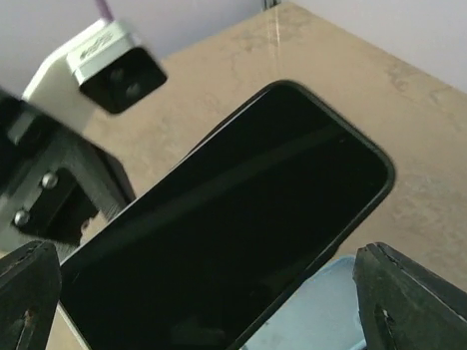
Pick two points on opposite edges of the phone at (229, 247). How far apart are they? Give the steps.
Real size ≈ 7.2 cm
Edge pixels: (166, 175), (281, 305)
Size in pixels = √((281 - 166)² + (305 - 175)²) = 174 px
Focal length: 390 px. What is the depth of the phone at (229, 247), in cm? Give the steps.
Distance = focal length · real size / size in pixels = 390 · 7.2 / 174 = 16.1 cm
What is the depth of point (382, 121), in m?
0.533
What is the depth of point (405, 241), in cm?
41.0
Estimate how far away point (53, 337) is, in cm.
41.0
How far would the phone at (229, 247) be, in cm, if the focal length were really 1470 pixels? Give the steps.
Distance = focal length · real size / size in pixels = 1470 · 7.2 / 174 = 60.8 cm
